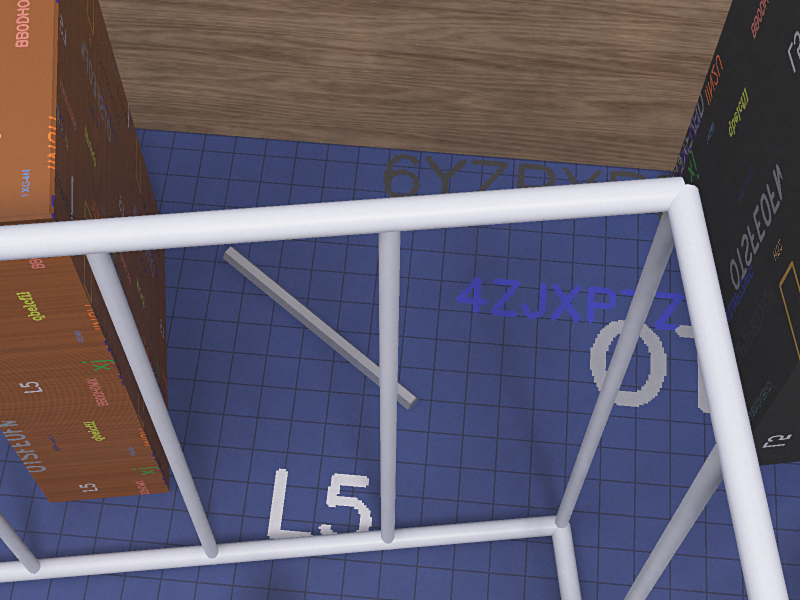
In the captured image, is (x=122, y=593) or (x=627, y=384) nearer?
(x=122, y=593)

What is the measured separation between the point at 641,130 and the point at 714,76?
0.843m

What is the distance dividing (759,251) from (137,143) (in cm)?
18.5

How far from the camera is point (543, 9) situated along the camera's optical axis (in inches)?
51.06

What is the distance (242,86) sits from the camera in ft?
4.113

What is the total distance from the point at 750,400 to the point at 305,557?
5.54 inches

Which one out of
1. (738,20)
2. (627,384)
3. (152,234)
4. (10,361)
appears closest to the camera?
(152,234)

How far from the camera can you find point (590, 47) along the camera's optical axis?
4.191 feet

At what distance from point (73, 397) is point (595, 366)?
0.571 feet

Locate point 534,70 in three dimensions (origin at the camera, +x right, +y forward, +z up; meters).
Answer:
(0.123, 1.265, 0.211)

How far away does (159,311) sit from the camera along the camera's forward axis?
43.7cm

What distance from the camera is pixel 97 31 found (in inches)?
13.96

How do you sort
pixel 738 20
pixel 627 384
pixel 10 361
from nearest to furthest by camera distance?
1. pixel 10 361
2. pixel 738 20
3. pixel 627 384

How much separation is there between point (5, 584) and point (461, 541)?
13.7cm

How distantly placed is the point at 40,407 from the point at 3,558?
8.0cm

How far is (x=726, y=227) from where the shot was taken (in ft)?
1.343

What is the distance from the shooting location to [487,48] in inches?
50.22

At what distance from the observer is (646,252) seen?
0.467 meters

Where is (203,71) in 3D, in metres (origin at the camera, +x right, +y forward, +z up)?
(-0.180, 1.261, 0.209)

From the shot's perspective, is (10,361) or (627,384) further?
(627,384)

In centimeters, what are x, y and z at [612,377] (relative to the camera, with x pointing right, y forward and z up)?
(4.9, 31.6, -1.8)

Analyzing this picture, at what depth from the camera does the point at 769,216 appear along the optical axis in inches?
14.59

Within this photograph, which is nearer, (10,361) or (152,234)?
(152,234)
